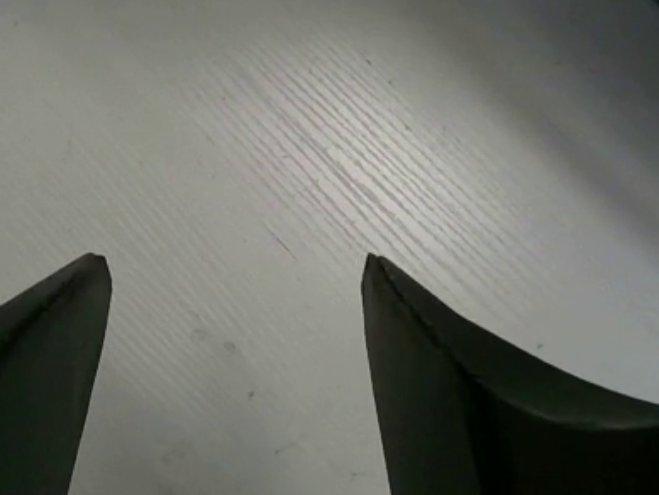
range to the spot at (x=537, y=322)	310 mm
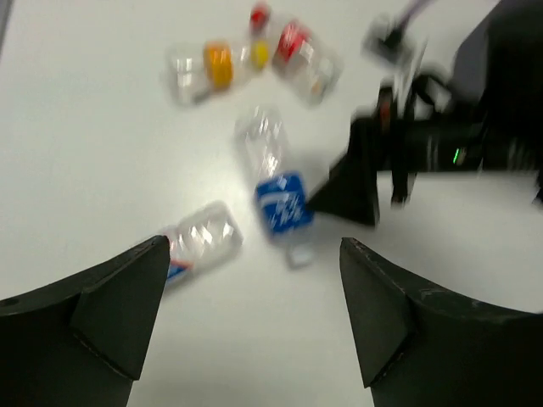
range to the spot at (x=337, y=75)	516 mm
